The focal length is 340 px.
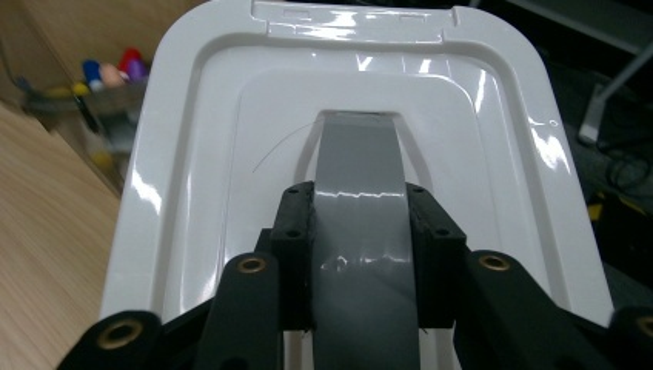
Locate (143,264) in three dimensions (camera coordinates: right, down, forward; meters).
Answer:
(-0.049, 0.021, 0.090)

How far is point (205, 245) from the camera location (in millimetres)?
99

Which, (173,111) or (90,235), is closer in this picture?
(173,111)

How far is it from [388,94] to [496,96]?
46mm

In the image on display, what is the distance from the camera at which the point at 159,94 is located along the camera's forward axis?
11.1cm

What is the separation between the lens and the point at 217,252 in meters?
0.10

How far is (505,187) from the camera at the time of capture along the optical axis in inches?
4.75

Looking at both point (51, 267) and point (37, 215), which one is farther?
point (37, 215)

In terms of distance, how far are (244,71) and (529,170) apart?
11.2 cm

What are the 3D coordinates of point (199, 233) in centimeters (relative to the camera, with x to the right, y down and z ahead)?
(-3.8, 1.5, 10.0)

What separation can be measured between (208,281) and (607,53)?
2.22 meters

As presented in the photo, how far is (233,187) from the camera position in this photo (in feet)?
0.36

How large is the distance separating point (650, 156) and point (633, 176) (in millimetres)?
183

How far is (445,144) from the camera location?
12.6cm

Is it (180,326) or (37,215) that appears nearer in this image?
(180,326)

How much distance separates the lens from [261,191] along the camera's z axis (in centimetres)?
10.9

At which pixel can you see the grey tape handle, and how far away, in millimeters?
(361,202), 83 millimeters

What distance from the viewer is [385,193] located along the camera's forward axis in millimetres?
84
